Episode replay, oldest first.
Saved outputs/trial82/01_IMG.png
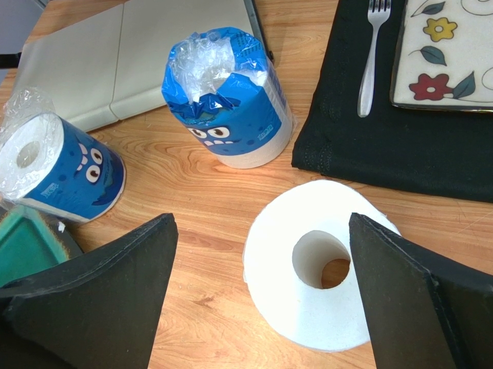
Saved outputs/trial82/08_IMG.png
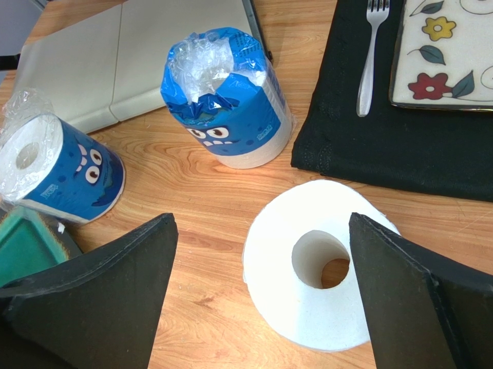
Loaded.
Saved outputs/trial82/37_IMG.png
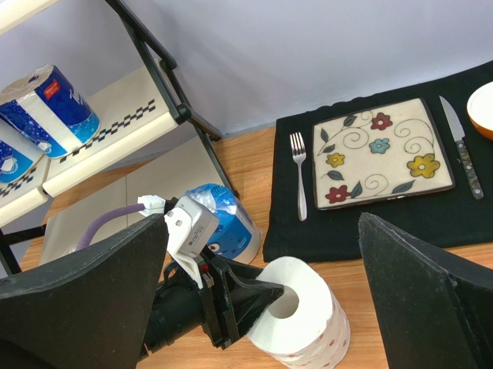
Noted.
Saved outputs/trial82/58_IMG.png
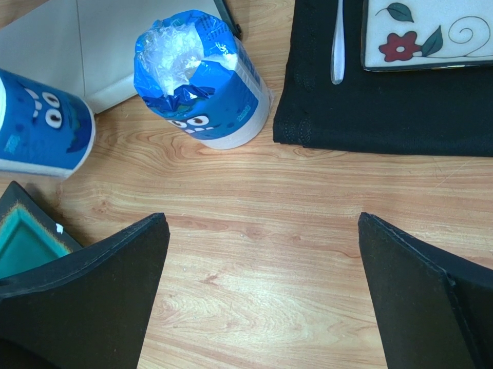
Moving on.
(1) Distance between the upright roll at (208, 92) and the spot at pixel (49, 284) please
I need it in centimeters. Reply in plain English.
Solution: That's roughly 24.5 centimeters.
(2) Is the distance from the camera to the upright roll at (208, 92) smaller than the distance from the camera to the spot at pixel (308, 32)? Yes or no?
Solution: Yes.
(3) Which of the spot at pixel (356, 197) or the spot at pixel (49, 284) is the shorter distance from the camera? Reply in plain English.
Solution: The spot at pixel (49, 284), I think.
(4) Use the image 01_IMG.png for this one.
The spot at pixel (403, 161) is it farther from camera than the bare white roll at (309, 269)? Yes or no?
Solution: Yes.
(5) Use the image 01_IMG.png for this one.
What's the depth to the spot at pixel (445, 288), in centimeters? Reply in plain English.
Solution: Close to 6.6 centimeters.
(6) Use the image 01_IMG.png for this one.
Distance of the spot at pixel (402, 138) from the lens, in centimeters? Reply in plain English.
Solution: Somewhere near 32.8 centimeters.
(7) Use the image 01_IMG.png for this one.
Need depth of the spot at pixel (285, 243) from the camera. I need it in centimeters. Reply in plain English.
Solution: The depth is 22.8 centimeters.
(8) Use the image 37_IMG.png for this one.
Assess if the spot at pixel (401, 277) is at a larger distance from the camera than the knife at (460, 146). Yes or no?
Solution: No.
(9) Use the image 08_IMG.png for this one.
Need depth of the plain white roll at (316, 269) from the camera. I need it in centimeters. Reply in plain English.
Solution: 26.7 centimeters, roughly.
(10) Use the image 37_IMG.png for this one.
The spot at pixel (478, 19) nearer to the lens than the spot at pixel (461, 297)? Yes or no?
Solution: No.
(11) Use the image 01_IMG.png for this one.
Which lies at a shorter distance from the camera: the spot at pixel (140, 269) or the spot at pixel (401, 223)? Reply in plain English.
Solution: The spot at pixel (140, 269) is closest.
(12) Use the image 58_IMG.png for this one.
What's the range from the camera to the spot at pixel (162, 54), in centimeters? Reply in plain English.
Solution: Estimated at 30.8 centimeters.
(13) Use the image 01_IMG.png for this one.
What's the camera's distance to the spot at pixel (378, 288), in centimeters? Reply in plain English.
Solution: Maybe 10.7 centimeters.
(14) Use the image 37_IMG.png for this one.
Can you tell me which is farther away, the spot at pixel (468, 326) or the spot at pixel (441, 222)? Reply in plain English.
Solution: The more distant is the spot at pixel (441, 222).
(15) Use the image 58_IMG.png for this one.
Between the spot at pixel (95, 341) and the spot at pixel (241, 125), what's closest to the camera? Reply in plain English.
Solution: The nearer one is the spot at pixel (95, 341).
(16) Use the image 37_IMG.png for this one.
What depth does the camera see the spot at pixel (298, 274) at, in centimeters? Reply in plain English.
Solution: That's 38.5 centimeters.
